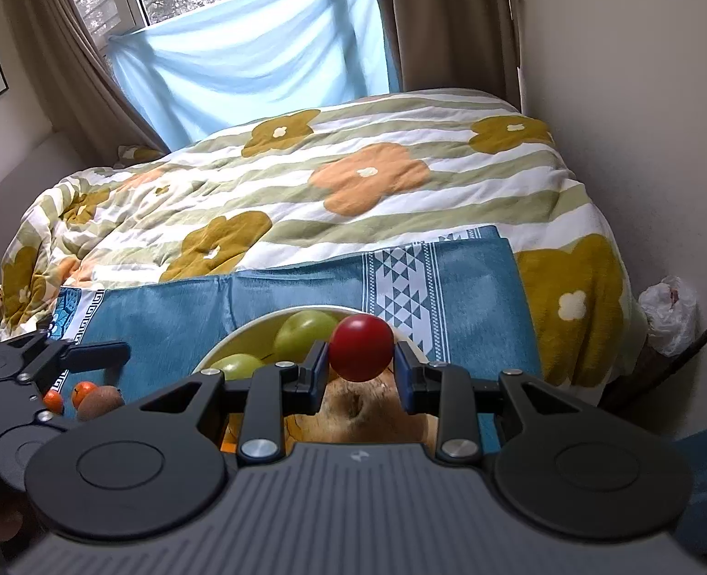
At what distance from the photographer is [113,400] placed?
0.254m

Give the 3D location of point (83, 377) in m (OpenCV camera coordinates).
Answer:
(-0.335, 0.117, 0.314)

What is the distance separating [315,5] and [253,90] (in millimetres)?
485

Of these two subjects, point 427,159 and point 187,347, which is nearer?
point 187,347

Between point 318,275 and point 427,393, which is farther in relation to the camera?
point 318,275

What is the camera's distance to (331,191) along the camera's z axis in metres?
0.758

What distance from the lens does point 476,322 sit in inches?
10.07

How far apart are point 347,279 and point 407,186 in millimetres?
463

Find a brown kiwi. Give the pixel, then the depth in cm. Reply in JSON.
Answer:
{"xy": [100, 402], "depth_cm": 24.7}

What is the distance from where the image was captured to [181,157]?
3.673 ft

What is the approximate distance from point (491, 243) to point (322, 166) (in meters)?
0.639

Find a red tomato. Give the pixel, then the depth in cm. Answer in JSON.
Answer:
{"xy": [362, 347], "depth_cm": 13.4}

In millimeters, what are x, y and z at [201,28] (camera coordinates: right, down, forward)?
(-675, -1112, 1056)

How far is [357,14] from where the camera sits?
1071 millimetres

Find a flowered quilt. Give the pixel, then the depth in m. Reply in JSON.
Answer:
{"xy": [354, 179], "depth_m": 0.765}

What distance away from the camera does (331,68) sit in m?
1.252

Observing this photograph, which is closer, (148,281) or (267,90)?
(148,281)

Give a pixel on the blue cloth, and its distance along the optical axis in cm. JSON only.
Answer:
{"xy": [171, 308], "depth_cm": 35.4}

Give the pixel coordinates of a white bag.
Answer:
[669,312]

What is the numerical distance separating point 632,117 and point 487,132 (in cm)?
39.9

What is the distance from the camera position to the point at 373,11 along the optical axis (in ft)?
3.477

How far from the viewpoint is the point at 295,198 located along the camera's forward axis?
0.771 meters
